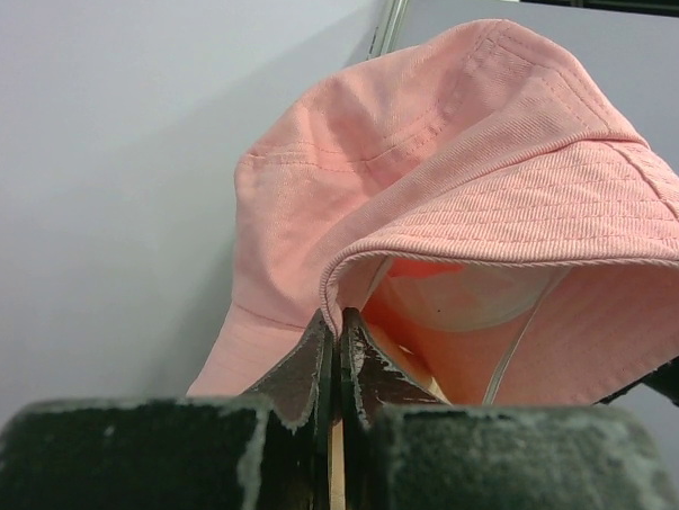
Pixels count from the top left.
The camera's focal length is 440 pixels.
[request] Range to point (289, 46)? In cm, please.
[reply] 58.6 cm
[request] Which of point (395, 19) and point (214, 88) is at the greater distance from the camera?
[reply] point (395, 19)
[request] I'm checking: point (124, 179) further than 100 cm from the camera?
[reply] no
